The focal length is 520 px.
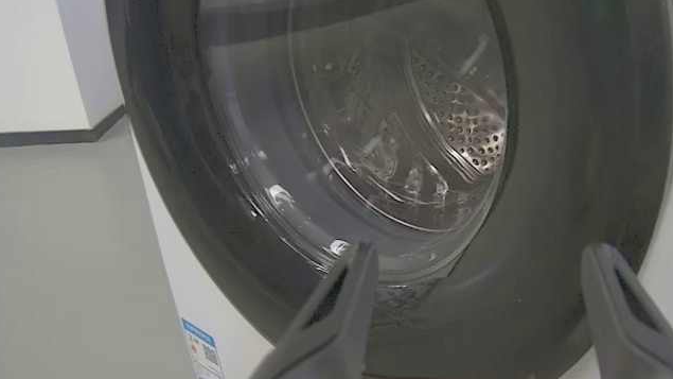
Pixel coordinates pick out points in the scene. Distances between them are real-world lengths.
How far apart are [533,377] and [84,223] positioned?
1.241 meters

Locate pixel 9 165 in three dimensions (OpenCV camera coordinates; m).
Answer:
(-0.936, -0.065, 1.767)

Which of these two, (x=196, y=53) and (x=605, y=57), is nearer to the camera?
(x=605, y=57)

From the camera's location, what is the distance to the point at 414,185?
0.416 m

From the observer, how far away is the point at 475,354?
1.085 feet

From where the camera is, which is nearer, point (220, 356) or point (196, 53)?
point (196, 53)

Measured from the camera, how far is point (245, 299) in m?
0.505

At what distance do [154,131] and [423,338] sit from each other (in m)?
0.306

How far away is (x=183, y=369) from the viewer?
2.757 feet

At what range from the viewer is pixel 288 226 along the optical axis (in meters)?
0.499

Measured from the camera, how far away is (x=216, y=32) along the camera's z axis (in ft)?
1.532

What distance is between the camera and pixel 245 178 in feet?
1.669

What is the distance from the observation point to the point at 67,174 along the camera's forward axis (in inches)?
64.67

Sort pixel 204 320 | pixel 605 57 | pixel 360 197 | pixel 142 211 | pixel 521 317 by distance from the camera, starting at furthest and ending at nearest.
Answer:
pixel 142 211, pixel 204 320, pixel 360 197, pixel 521 317, pixel 605 57

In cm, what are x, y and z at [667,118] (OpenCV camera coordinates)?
(14.7, -3.3, 21.1)

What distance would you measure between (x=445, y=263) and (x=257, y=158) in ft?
0.717

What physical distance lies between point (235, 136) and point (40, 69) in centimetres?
160.4

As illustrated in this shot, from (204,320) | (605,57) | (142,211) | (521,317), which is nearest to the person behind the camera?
(605,57)

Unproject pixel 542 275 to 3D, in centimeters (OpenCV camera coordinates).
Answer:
(11.5, 4.9, 28.0)

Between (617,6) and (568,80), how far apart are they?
0.040 meters

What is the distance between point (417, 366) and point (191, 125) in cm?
28.7

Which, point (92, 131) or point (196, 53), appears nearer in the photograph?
point (196, 53)

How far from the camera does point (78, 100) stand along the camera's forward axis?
6.190 feet
